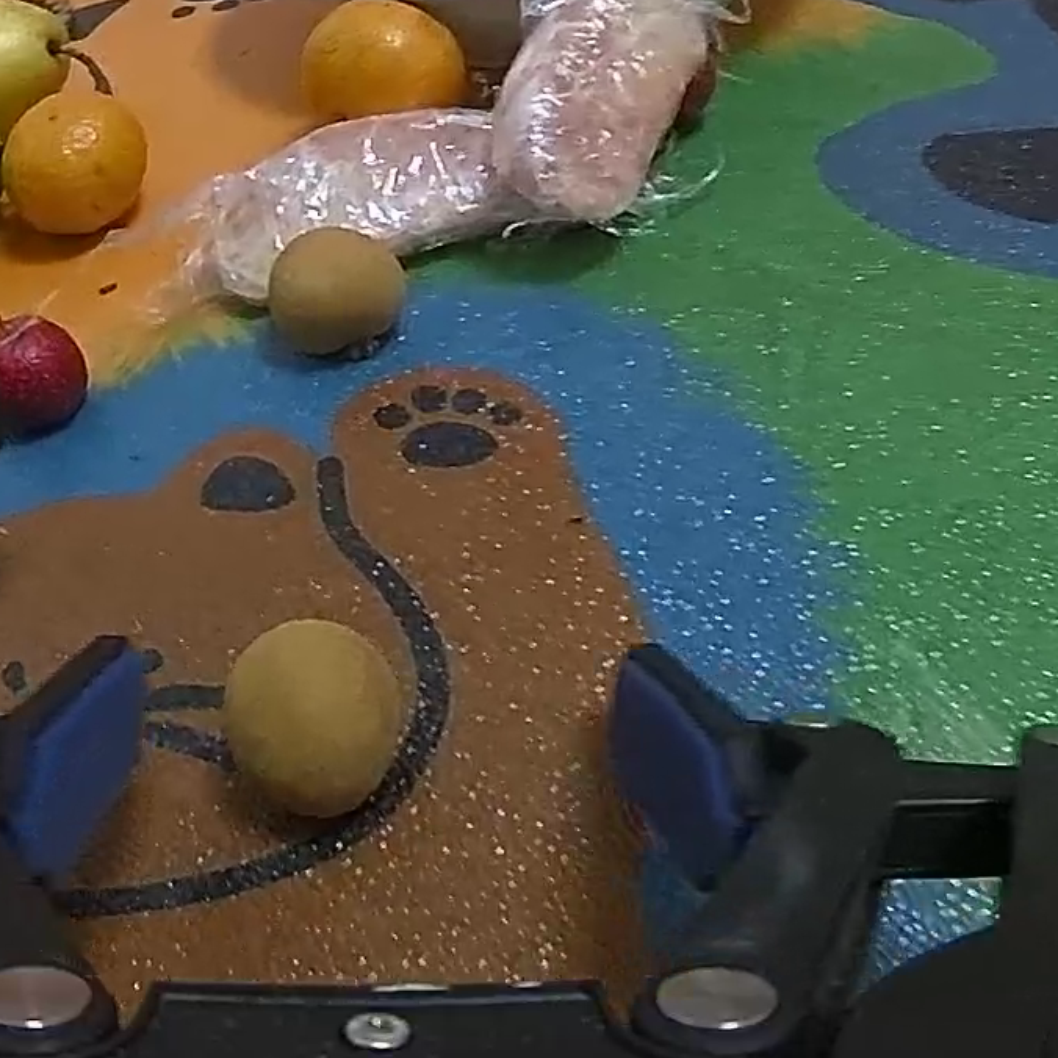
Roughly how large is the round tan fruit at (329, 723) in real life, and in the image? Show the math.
Physical span ≈ 2.7 cm
Opposite edges: (221, 701), (405, 739)
Span in the image = sqrt((405 - 221)^2 + (739 - 701)^2) = 188 px
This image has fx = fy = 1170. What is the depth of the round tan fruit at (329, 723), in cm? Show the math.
Depth = focal length * physical span / span in the image = 1170 * 2.7 / 188 = 16.8 cm
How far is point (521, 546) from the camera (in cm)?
20.0
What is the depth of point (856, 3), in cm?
34.0
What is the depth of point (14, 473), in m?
0.242
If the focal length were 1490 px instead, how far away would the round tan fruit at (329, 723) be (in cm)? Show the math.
Depth = focal length * physical span / span in the image = 1490 * 2.7 / 188 = 21.4 cm
